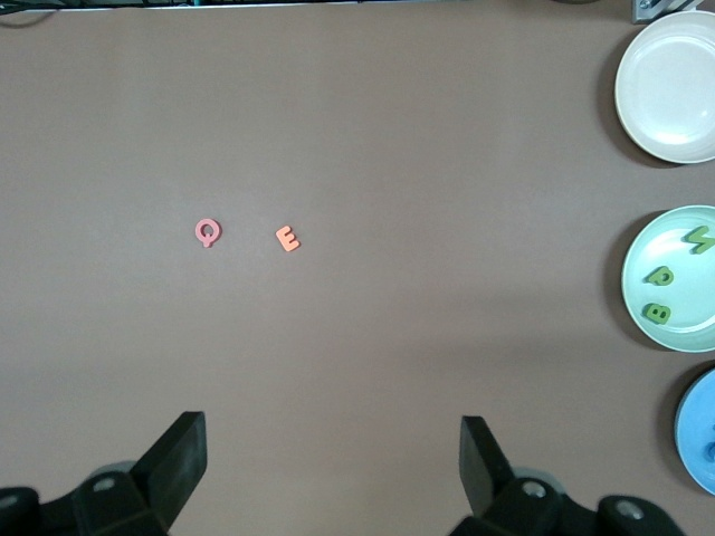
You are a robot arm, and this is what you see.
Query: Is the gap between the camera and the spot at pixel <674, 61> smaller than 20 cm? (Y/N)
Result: N.
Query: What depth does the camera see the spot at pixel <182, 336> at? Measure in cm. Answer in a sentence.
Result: From the lens, the spot at pixel <182, 336> is about 59.9 cm away.
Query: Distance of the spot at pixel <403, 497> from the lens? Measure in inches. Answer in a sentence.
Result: The camera sees the spot at pixel <403, 497> at a depth of 23.9 in.
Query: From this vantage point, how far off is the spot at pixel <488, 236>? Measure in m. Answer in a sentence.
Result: The spot at pixel <488, 236> has a depth from the camera of 0.598 m.
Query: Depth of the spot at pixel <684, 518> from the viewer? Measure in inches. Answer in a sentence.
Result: From the lens, the spot at pixel <684, 518> is about 24.0 in away.
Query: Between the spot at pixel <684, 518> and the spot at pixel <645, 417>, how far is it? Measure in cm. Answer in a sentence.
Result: A string stretched from the spot at pixel <645, 417> to the spot at pixel <684, 518> would measure 15.4 cm.
